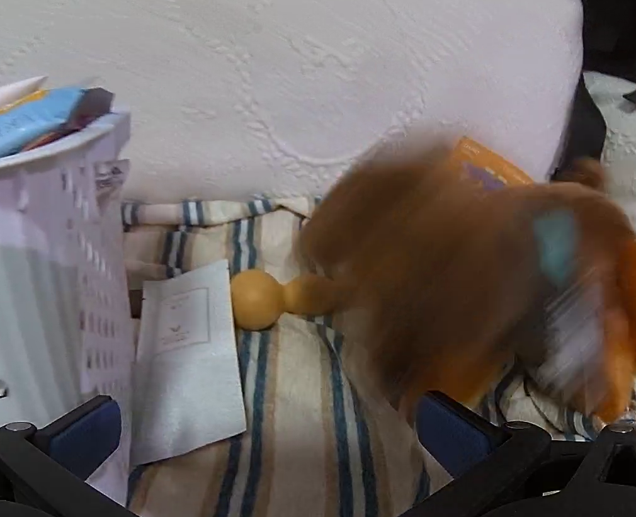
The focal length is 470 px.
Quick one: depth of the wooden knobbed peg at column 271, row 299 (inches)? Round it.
12 in
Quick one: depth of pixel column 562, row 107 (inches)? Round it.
15 in
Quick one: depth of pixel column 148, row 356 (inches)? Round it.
11 in
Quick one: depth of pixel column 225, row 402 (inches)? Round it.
10 in
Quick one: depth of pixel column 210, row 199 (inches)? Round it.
14 in
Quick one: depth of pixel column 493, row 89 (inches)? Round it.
14 in
